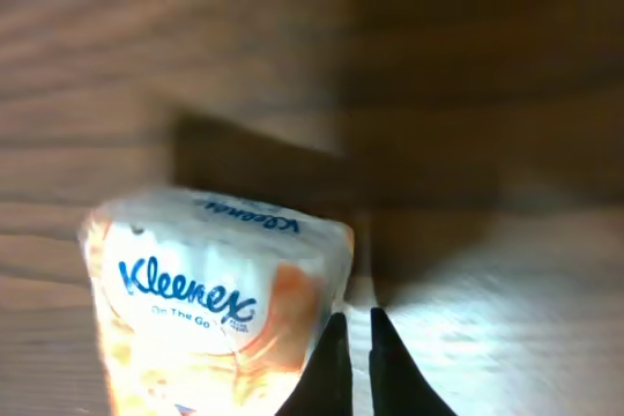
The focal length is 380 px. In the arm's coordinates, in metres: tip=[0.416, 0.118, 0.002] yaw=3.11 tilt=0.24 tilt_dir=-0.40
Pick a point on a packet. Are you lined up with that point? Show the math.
Packet: pixel (218, 269)
Spot straight below the gripper: (357, 315)
Offset right in the image ≈ -0.025 m
Offset up in the image ≈ 0.024 m
Image right, in the arm's axes = (cos(yaw), sin(yaw)) = (cos(3.11), sin(3.11)) = (-1.000, 0.032)
Image up, in the arm's axes = (-sin(yaw), cos(yaw)) = (-0.032, -1.000)
Move = offset right × image right + offset up × image up = -0.025 × (-1.000, 0.032) + 0.024 × (-0.032, -1.000) = (0.024, -0.025) m
Goal = tip + move = (0.416, 0.118) + (0.024, -0.025) = (0.440, 0.093) m
Length of the move = √(0.024² + (-0.025)²) = 0.035 m
Lined up (within 0.02 m)? 0.035 ≥ 0.02, so no
